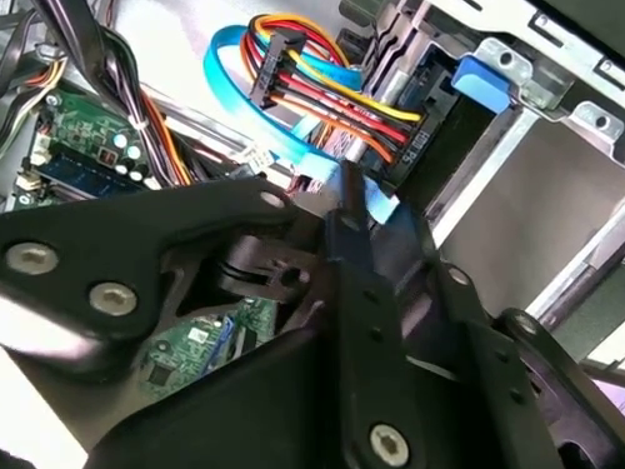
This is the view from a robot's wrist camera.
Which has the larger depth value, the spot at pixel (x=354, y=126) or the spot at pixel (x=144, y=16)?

spot at pixel (x=144, y=16)

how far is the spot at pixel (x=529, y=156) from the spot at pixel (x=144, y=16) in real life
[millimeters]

225

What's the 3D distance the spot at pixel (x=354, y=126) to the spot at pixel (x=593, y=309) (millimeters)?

97

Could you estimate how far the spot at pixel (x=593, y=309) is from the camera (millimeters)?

155

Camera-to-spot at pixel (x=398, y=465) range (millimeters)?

62

